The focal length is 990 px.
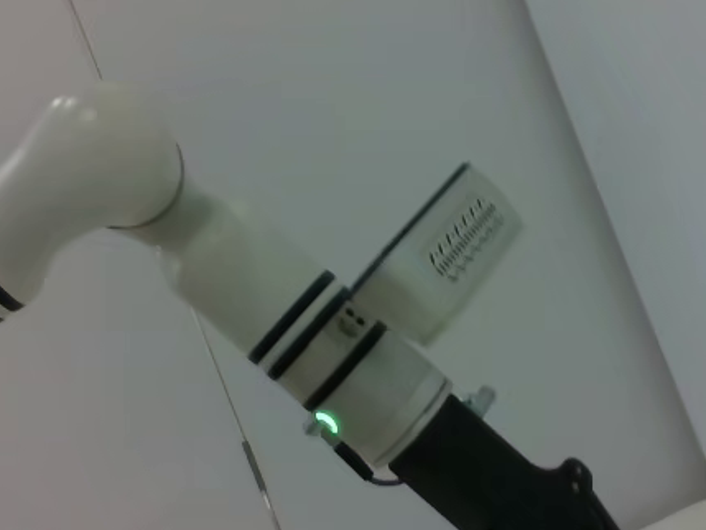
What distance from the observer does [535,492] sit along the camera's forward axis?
18.19 inches

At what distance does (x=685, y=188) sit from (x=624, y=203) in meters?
0.09

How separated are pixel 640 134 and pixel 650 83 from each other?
49mm

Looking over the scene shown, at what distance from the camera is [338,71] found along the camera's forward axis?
2.964 ft

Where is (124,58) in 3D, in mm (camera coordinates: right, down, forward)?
(-194, -175, 871)

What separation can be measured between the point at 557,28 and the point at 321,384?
53.5 centimetres

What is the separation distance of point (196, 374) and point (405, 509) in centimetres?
22.0

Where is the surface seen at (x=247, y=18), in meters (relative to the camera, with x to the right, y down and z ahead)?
(-0.092, -0.215, 0.892)

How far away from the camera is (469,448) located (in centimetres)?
46.0

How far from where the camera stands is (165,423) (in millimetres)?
855

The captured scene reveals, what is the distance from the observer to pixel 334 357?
18.07 inches

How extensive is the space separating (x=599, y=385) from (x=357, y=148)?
0.31 meters

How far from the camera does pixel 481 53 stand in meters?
0.93

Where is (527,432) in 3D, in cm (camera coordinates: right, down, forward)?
(15.9, 15.2, 89.5)

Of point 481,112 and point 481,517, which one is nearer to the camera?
point 481,517

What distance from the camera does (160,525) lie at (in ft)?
2.77

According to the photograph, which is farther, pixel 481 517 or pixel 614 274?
pixel 614 274

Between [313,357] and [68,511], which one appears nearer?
[313,357]

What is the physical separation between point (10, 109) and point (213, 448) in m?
0.33

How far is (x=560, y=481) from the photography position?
46.6 centimetres

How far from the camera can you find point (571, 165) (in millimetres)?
929
